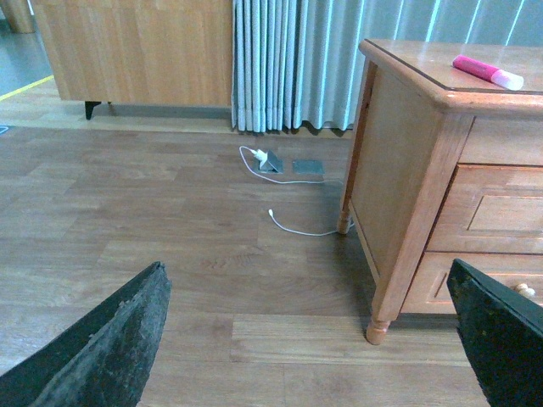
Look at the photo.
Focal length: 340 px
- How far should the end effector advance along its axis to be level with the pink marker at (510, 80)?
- 12.9 inches
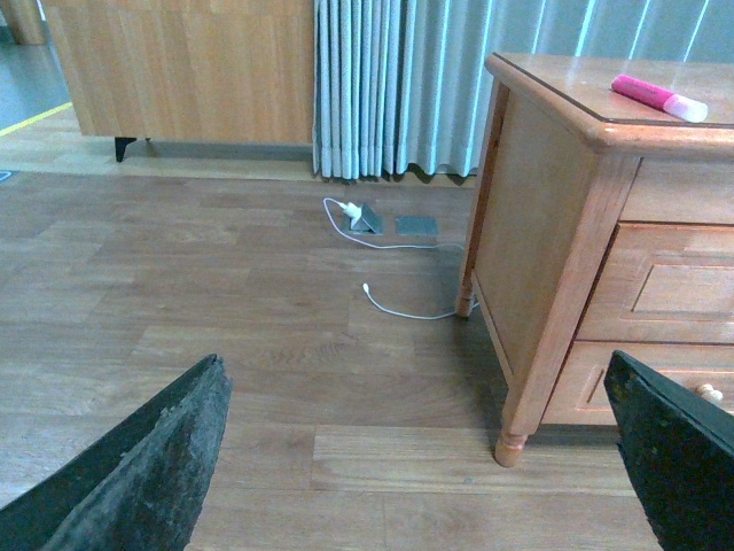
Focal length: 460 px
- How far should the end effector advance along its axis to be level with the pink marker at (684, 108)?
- 13.1 inches
